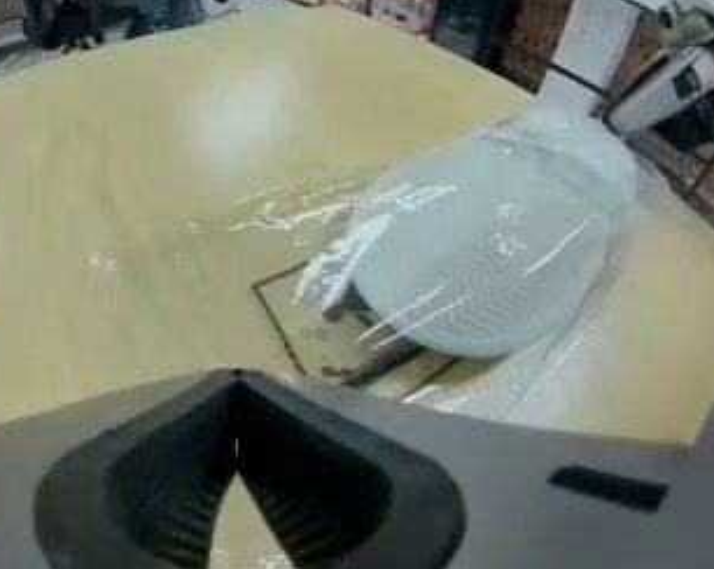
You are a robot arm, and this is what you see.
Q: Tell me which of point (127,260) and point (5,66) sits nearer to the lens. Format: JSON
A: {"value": "point (127,260)"}
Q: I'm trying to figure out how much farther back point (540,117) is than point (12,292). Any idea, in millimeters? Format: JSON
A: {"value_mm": 194}
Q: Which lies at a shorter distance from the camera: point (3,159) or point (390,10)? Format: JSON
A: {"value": "point (3,159)"}
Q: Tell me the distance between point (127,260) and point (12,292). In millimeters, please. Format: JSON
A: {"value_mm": 60}
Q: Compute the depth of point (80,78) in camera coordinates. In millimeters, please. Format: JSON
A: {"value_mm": 217}
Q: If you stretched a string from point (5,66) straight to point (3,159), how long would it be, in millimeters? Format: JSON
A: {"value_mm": 2771}
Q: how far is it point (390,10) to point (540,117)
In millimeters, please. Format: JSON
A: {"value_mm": 2612}
